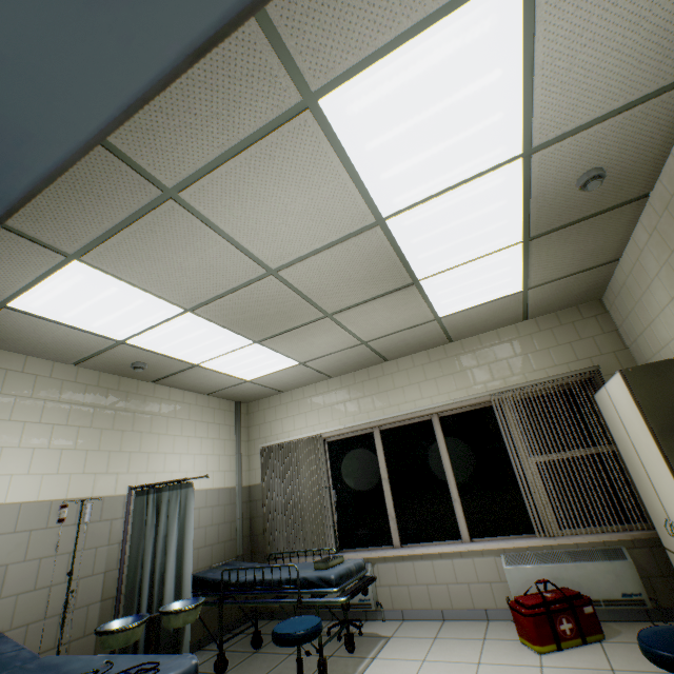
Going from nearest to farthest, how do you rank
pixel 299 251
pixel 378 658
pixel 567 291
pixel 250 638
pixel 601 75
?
pixel 601 75
pixel 299 251
pixel 378 658
pixel 567 291
pixel 250 638

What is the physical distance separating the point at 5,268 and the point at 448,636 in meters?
5.22

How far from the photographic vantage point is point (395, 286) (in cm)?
336

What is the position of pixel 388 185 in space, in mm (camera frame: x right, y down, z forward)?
(336, -995, 2219)

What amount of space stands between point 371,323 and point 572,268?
218 cm

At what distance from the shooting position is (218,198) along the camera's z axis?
2.13 meters

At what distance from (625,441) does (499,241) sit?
2.32 m

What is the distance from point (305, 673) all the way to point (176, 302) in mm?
3751

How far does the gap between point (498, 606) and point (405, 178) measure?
15.1 ft

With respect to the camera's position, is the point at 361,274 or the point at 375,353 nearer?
the point at 361,274

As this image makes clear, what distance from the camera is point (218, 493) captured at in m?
5.23

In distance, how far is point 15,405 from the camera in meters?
3.37

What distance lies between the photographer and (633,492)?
348cm

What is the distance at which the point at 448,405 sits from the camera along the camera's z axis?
472 centimetres

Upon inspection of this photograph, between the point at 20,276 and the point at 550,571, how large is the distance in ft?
18.4

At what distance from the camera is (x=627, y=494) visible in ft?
12.2

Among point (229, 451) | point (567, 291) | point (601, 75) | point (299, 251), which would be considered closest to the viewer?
point (601, 75)

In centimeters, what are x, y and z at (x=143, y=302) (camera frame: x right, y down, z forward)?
(-173, -31, 302)

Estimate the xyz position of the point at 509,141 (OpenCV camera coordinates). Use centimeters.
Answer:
(104, -118, 204)

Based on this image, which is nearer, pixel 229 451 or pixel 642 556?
pixel 642 556

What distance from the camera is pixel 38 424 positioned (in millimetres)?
3492

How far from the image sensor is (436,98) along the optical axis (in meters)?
1.75

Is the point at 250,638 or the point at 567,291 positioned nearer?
the point at 567,291
